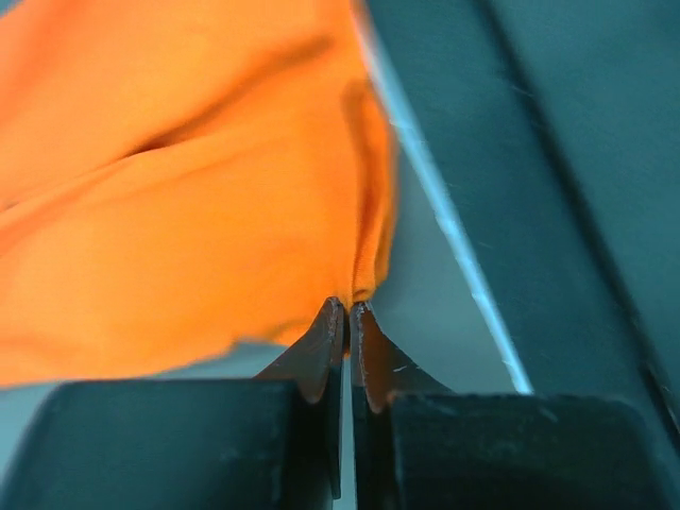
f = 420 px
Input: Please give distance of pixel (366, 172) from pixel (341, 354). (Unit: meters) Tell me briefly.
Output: Just about 0.081 meters.
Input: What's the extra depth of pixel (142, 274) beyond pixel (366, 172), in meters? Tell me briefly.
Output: Just about 0.035 meters.
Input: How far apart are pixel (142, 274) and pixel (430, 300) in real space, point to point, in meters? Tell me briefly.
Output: Approximately 0.130 meters.
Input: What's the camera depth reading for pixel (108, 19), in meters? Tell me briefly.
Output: Maybe 0.179 meters.
